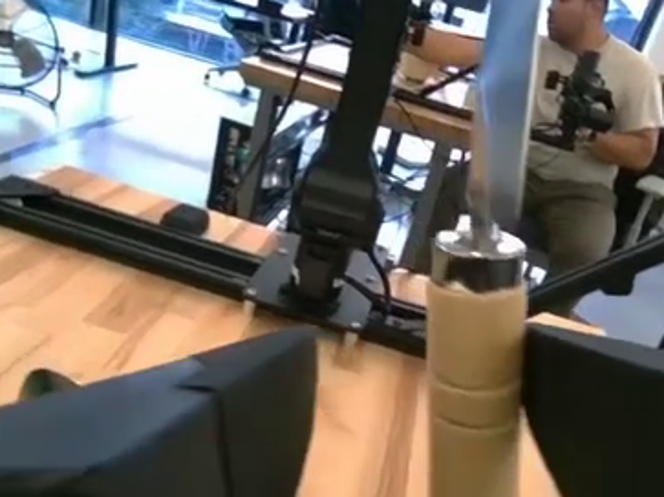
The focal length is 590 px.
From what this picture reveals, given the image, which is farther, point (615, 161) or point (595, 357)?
point (615, 161)

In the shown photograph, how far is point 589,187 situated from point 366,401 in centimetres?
163.7

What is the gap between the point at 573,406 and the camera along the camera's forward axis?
0.081m

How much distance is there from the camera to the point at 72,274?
1.964 ft

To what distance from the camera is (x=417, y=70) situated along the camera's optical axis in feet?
6.815

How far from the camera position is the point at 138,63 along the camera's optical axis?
480.9 centimetres

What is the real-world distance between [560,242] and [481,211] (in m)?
1.975

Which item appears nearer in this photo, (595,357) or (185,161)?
(595,357)

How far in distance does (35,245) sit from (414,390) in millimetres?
415

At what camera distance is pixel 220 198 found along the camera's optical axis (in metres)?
2.631

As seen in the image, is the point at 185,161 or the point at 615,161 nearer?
the point at 615,161

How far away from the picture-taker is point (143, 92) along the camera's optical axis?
14.201 ft

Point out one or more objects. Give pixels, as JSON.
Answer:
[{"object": "person", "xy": [622, 84]}]

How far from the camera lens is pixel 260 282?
24.55 inches

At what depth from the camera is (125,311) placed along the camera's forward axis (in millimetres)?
565

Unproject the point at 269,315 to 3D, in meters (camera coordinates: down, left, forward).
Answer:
(0.068, 0.062, 0.609)

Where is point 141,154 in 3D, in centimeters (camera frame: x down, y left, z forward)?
(-51.8, 104.1, 332.2)
